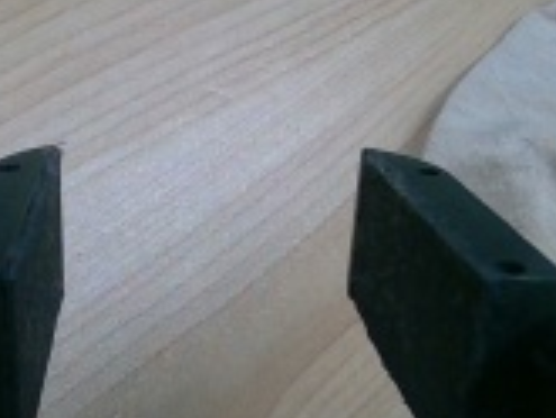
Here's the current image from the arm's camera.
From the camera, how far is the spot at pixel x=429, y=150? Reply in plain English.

The depth of the spot at pixel x=429, y=150 is 18.8 cm.

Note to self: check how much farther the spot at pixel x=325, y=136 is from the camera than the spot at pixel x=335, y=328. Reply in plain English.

The spot at pixel x=325, y=136 is more remote from the camera than the spot at pixel x=335, y=328 by 2.7 cm.

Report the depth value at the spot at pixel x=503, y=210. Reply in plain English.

The distance from the camera to the spot at pixel x=503, y=210 comes out to 18.5 cm.

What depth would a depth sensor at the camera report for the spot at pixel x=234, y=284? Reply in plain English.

In this image, the depth of the spot at pixel x=234, y=284 is roughly 15.9 cm.

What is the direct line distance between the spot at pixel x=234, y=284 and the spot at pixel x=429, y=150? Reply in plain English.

The estimated distance from the spot at pixel x=429, y=150 to the spot at pixel x=234, y=284 is 6.2 cm.

